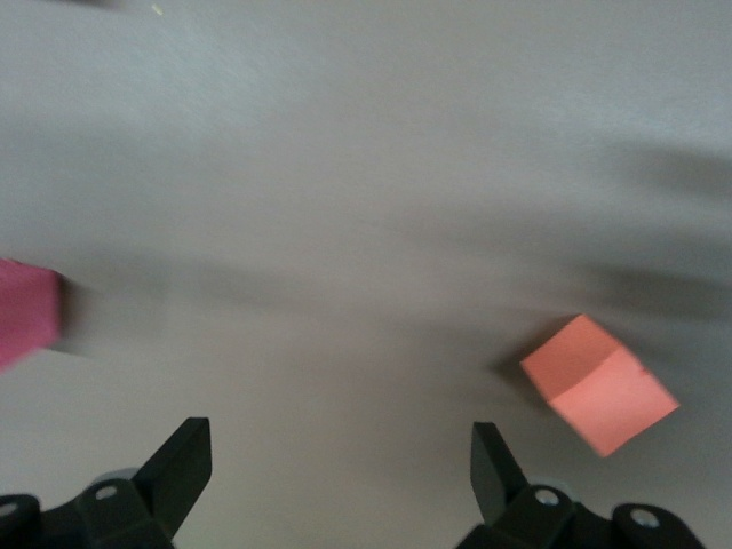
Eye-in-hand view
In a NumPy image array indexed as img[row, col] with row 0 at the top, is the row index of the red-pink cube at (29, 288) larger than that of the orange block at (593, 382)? no
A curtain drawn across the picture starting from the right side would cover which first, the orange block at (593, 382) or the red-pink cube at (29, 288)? the orange block
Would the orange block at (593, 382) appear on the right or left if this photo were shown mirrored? left
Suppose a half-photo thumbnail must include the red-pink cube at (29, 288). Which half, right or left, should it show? left
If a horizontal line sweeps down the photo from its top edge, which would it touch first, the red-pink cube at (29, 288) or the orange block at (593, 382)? the red-pink cube
